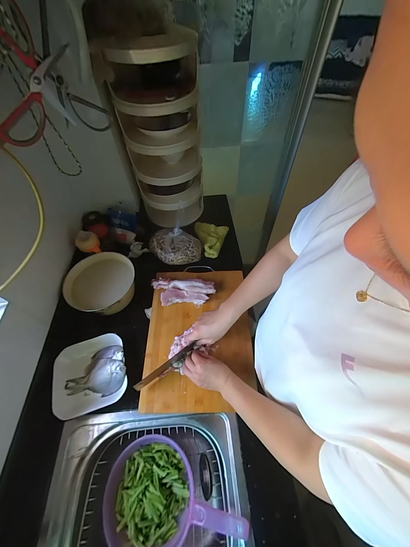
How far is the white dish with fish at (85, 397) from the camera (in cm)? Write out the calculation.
Endpoints: (117, 335), (57, 418)
True size ~ 26.5 cm
Size in the image = sqrt((117 - 57)**2 + (418 - 335)**2) = 102 px
Focal length ~ 220 px
Distance = focal length * true size / size in the image = 220 * 26.5 / 102 = 57.2 cm
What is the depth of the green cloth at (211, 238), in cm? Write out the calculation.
Endpoints: (211, 224), (211, 258)
True size ~ 13.2 cm
Size in the image = 258 - 224 = 34 px
Distance = focal length * true size / size in the image = 220 * 13.2 / 34 = 85.4 cm
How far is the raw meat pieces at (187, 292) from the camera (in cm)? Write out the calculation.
Endpoints: (154, 289), (215, 289)
True size ~ 18.9 cm
Size in the image = 215 - 154 = 61 px
Distance = focal length * true size / size in the image = 220 * 18.9 / 61 = 68.2 cm
